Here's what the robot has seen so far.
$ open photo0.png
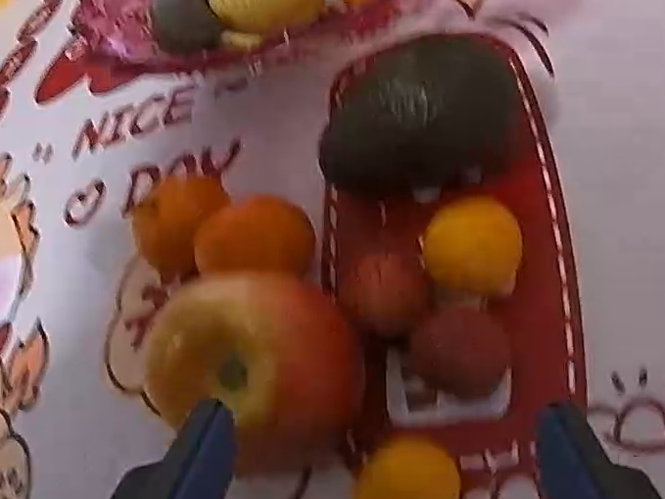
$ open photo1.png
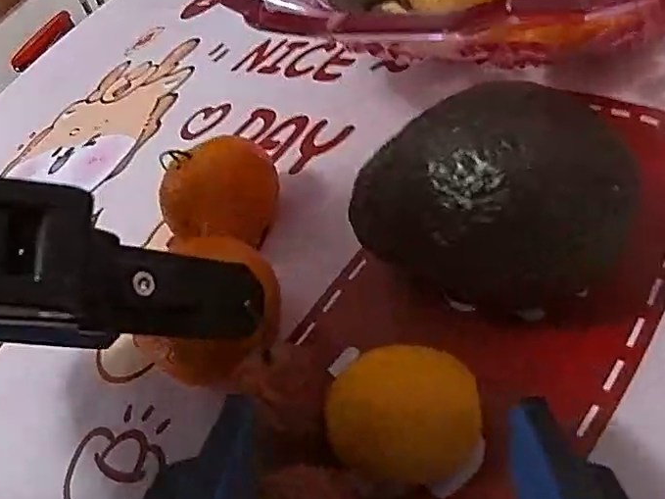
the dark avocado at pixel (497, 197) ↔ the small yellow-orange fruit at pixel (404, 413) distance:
1.9 inches
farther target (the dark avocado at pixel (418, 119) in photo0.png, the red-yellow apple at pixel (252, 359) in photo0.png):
the dark avocado
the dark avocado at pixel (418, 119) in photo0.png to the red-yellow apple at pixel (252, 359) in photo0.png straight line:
3.8 inches
